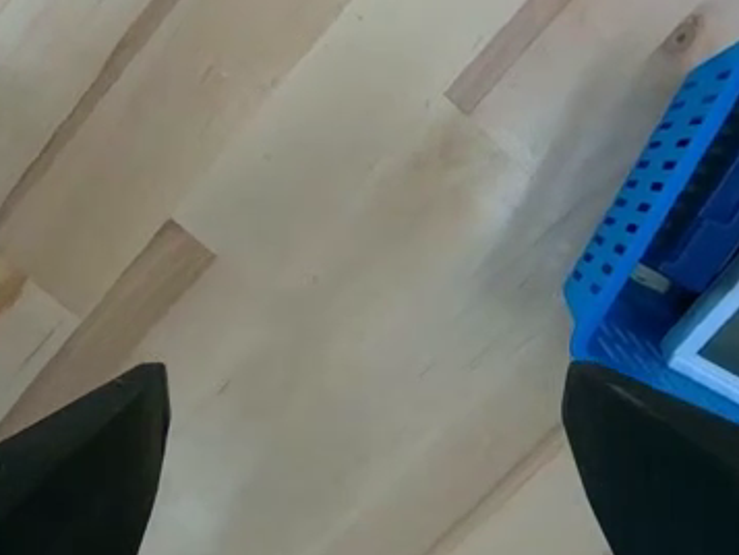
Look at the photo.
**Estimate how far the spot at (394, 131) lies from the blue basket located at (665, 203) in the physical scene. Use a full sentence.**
As the crow flies, the blue basket located at (665, 203) to the spot at (394, 131) is 9.2cm.

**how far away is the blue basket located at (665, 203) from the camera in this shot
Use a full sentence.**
The blue basket located at (665, 203) lies at roughly 19.1cm from the camera.

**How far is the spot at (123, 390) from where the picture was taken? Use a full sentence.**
The z-distance from the camera to the spot at (123, 390) is 9.0cm.

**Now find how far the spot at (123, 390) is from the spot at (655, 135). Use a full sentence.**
The segment joining the spot at (655, 135) and the spot at (123, 390) has a length of 20.7cm.

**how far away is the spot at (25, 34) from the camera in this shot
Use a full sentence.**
The picture puts the spot at (25, 34) at a depth of 22.0cm.

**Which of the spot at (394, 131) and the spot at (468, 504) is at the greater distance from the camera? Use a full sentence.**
Of the spot at (394, 131) and the spot at (468, 504), the more distant from the viewpoint is the spot at (468, 504).

